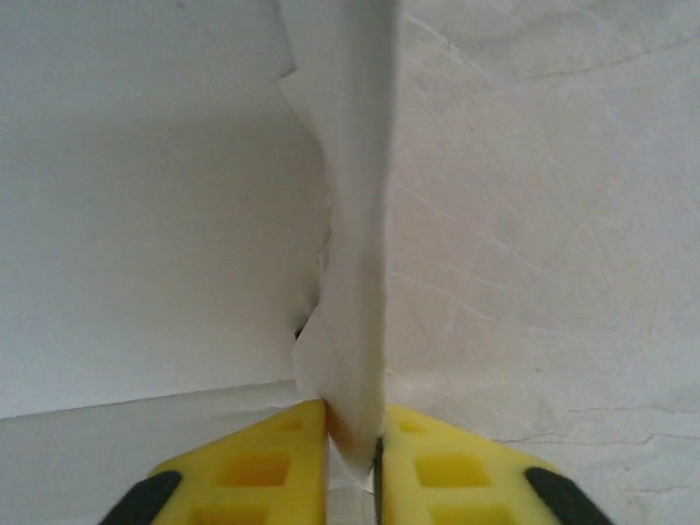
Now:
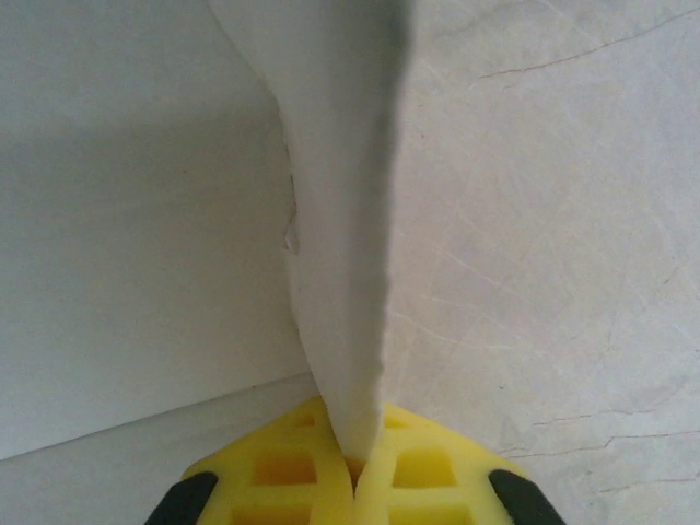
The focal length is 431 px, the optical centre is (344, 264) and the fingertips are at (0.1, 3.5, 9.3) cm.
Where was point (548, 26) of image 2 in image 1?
[591, 34]
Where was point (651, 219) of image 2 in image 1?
[692, 216]
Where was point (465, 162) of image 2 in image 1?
[509, 154]
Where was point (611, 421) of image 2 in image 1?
[652, 417]
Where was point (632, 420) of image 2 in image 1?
[675, 418]
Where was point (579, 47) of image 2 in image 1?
[621, 53]
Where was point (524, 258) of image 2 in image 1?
[564, 246]
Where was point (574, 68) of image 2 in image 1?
[616, 72]
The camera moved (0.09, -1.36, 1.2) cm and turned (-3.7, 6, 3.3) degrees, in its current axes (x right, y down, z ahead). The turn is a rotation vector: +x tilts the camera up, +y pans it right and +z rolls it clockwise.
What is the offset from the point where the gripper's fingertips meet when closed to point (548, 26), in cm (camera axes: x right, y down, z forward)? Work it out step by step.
Same point in image 1: (591, 34)
Lens distortion: small
Without the rotation = (591, 34) rotated by (3.7, -6, -3.3) degrees = (528, -3)
Shift in y = -3 - 26 = -29 px
Pixels from centre = -3 - 264 = -267 px
Depth = (focal length · move down - pixels from centre · move ahead) / shift = (431 · (-1.36) - (-267) · 1.2) / (-29) = (-586.16 - (-320.4)) / (-29) = -265.76 / (-29) = 9.2 cm
Right of the camera = (x - centre x) · depth / focal length = (548 - 344) · 9.2 / 431 = 4.4 cm
Down from the camera = (y - centre y) · depth / focal length = (26 - 264) · 9.2 / 431 = -5.1 cm
Offset = (right, down, depth) - fingertips = (4.4, -5.1, 9.2) - (0.1, 3.5, 9.3) = (4.3, -8.6, -0.1) cm
Between the fingers? no
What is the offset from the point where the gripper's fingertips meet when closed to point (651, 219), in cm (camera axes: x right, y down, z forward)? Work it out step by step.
Same point in image 1: (692, 216)
Lens distortion: small
Without the rotation = (692, 216) rotated by (3.7, -6, -3.3) degrees = (622, 175)
Shift in y = 175 - 219 = -44 px
Pixels from centre = 175 - 264 = -89 px
Depth = (focal length · move down - pixels from centre · move ahead) / shift = (431 · (-1.36) - (-89) · 1.2) / (-44) = (-586.16 - (-106.8)) / (-44) = -479.36 / (-44) = 10.9 cm
Right of the camera = (x - centre x) · depth / focal length = (651 - 344) · 10.9 / 431 = 7.8 cm
Down from the camera = (y - centre y) · depth / focal length = (219 - 264) · 10.9 / 431 = -1.1 cm
Offset = (right, down, depth) - fingertips = (7.8, -1.1, 10.9) - (0.1, 3.5, 9.3) = (7.7, -4.6, 1.6) cm
Between the fingers? no
